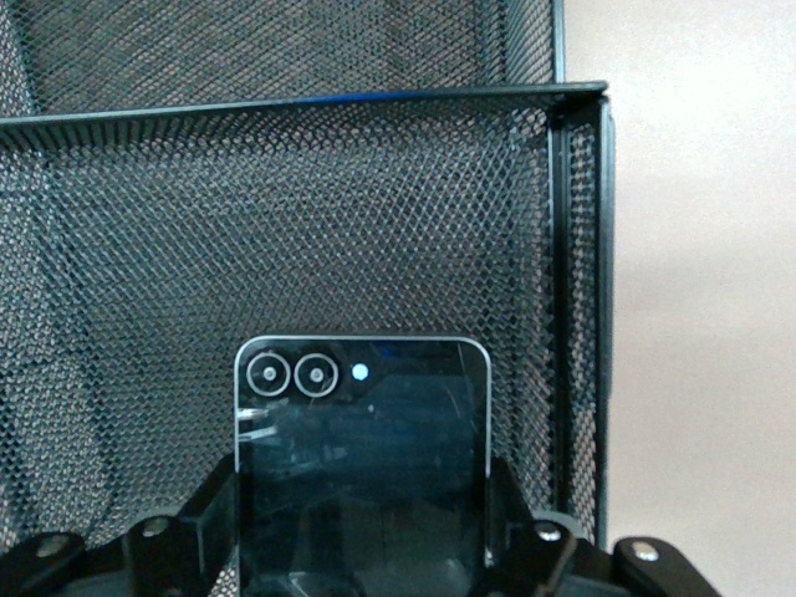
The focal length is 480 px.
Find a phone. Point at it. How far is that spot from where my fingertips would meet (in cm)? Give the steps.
Where the fingertips would meet: pixel (369, 475), depth ~ 16.4 cm
Phone: pixel (363, 429), depth ~ 14.2 cm
Forward = object depth - fingertip depth = 14.2 - 16.4 = -2.2 cm
Right of the fingertips ~ 0.0 cm
Down from the fingertips ~ -2.2 cm
Total distance = sqrt(forward**2 + right**2 + down**2) = sqrt((-2.2)**2 + 0.0**2 + (-2.2)**2) = 3.1 cm
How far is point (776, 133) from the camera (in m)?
0.261
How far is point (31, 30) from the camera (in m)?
0.246
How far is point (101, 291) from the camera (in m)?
0.271
